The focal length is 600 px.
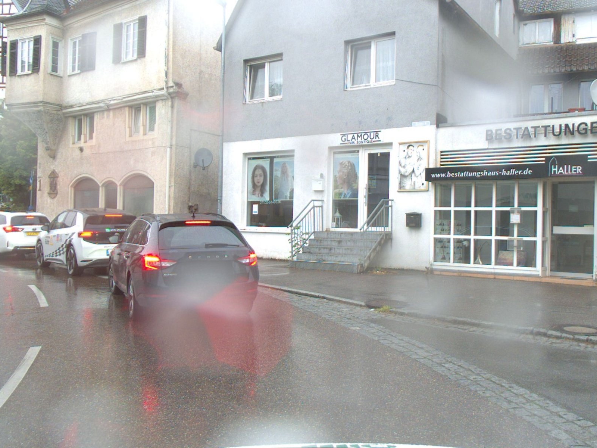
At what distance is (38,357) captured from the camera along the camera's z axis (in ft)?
22.1

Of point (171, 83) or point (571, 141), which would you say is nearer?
point (571, 141)

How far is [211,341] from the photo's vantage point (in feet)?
25.0

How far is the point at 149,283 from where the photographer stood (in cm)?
798

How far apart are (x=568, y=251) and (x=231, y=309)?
44.5 feet

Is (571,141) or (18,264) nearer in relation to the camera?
(571,141)

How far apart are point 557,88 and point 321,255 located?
43.8ft

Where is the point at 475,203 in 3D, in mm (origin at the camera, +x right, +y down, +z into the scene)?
(4333, -471, 14603)

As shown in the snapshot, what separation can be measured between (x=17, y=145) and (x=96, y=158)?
14516mm

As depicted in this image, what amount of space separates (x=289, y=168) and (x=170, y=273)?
36.7ft

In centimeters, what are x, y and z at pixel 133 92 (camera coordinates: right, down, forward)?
(-627, -476, 2305)

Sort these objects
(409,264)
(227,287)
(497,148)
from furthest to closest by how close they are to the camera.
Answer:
(409,264) → (497,148) → (227,287)

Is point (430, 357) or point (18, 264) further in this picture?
point (18, 264)

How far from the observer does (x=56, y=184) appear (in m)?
27.0

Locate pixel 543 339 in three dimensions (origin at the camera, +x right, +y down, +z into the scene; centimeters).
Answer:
(324, 146, 788)

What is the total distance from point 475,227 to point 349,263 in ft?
10.6

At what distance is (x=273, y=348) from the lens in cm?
816

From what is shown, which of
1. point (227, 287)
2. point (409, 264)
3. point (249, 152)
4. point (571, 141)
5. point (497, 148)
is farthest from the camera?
point (249, 152)

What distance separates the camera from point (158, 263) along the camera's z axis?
26.6ft

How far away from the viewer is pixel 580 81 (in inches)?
893

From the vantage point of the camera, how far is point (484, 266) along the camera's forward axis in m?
14.4

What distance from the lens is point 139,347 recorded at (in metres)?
7.37

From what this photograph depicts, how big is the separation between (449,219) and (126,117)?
13.9 meters
